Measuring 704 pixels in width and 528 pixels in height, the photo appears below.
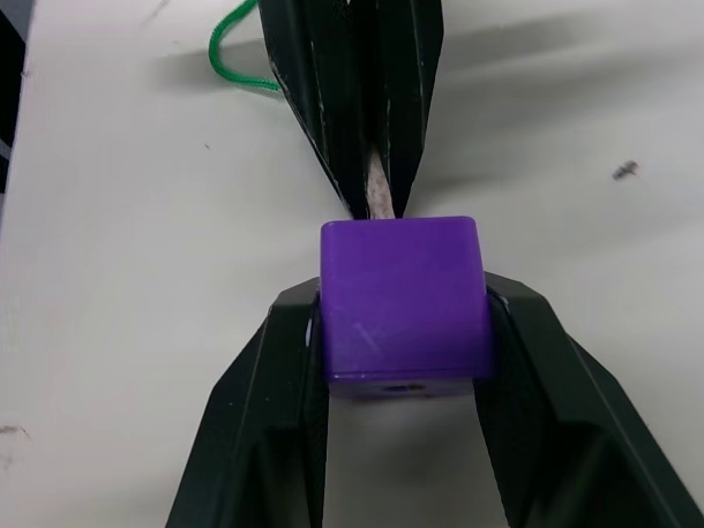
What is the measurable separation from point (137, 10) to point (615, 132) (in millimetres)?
153

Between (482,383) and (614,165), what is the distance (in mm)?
72

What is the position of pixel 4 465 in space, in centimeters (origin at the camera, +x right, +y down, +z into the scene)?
(-7.3, 4.2, 9.5)

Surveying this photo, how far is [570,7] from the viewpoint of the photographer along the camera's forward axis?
13.3cm

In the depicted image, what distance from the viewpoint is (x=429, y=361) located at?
0.070 metres

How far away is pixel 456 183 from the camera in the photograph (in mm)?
110

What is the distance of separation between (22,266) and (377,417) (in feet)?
0.316

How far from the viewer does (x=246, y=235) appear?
0.361 feet

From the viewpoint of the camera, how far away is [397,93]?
8.2cm

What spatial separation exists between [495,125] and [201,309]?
0.087m

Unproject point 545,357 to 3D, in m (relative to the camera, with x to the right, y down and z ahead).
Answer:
(0.027, 0.013, 0.063)

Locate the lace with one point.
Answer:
(217, 42)

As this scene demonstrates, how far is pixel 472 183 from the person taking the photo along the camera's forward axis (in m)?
0.110

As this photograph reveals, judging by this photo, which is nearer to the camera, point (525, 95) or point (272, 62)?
point (272, 62)

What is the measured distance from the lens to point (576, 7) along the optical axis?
133 mm

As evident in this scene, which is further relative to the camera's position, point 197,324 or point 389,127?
point 197,324

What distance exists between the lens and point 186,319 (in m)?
0.103

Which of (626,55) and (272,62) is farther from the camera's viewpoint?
(626,55)
